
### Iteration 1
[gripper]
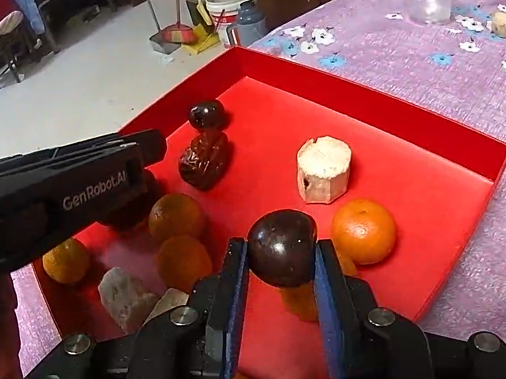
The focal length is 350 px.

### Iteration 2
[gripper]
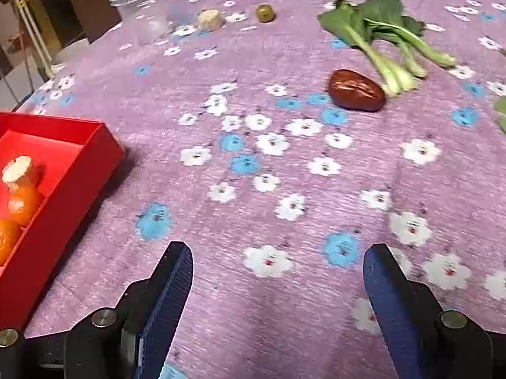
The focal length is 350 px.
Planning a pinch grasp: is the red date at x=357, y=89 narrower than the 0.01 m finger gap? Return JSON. {"estimate": false}
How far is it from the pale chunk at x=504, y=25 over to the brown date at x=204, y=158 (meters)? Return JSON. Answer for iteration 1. {"estimate_m": 0.35}
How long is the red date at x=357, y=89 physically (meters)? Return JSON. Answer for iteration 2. {"estimate_m": 0.05}
